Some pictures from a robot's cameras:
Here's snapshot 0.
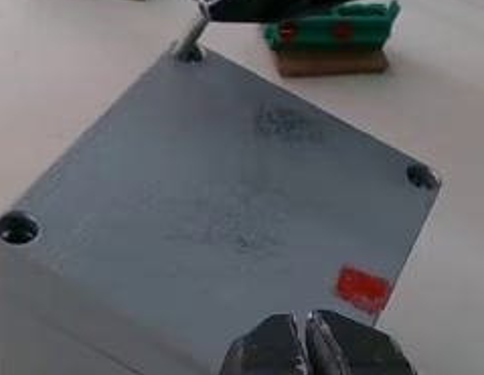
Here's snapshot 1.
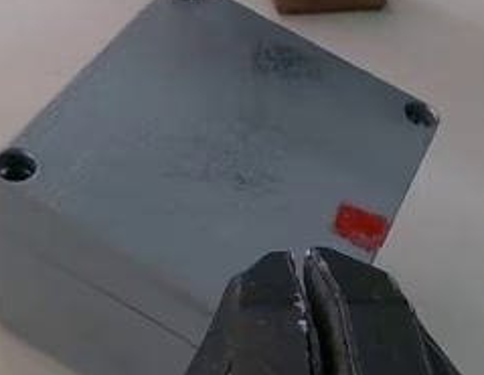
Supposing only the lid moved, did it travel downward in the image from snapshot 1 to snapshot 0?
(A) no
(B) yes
(B) yes
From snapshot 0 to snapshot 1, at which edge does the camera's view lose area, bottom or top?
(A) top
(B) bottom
(A) top
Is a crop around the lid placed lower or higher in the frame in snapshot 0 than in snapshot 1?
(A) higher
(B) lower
(B) lower
